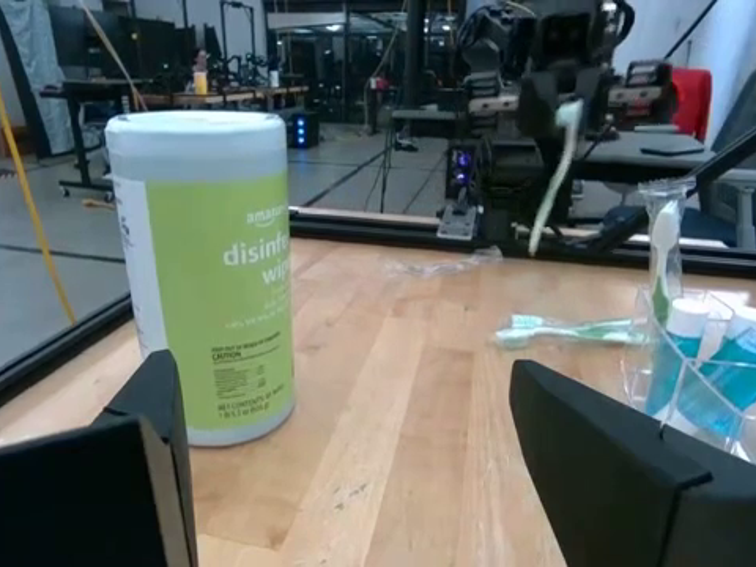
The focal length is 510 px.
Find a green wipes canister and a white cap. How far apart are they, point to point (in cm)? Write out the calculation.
Green wipes canister: at (197, 159), depth ~ 27.1 cm
White cap: at (689, 314), depth ~ 33.8 cm
Offset in the image plane ~ 31.8 cm
Depth offset = 33.8 - 27.1 = 6.7 cm
Distance = sqrt(offset in the image plane**2 + depth offset**2) = sqrt(31.8**2 + 6.7**2) = 32.5 cm
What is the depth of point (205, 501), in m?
0.306
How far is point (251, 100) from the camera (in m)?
4.863
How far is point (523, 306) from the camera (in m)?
0.571
